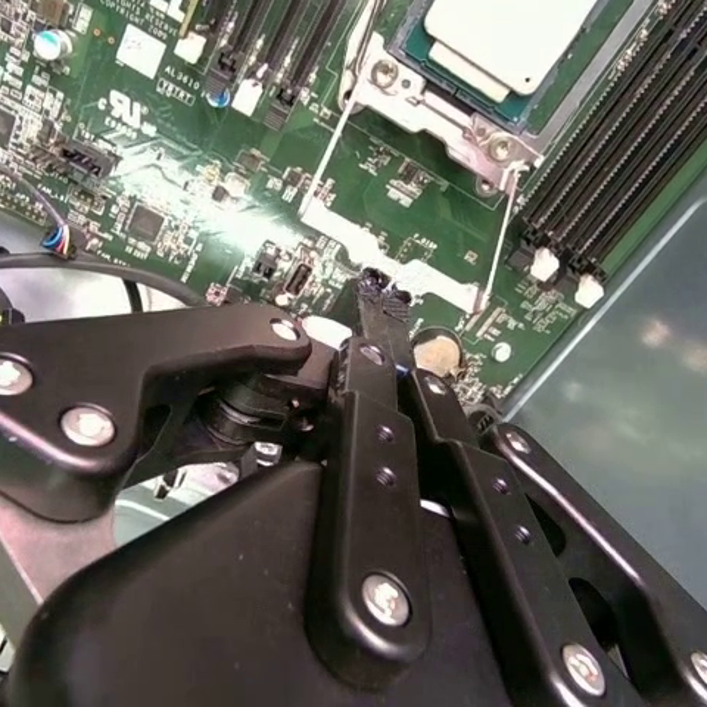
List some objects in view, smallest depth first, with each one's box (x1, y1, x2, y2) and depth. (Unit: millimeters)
black memory slot: [206, 0, 274, 96]; 175 mm
black memory slot: [524, 0, 703, 227]; 180 mm
black memory slot: [262, 0, 308, 74]; 183 mm
black memory slot: [265, 0, 348, 130]; 187 mm
black cable: [124, 280, 144, 312]; 232 mm

